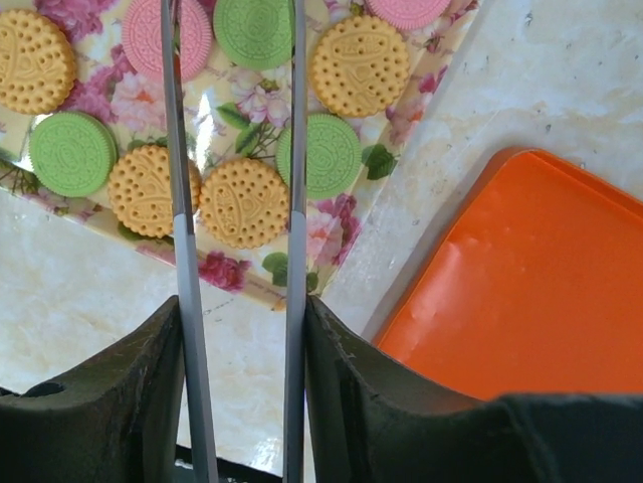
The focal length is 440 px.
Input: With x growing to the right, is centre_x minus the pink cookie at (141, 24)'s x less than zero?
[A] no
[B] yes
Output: A
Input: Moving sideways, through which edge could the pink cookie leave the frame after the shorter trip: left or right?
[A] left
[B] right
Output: A
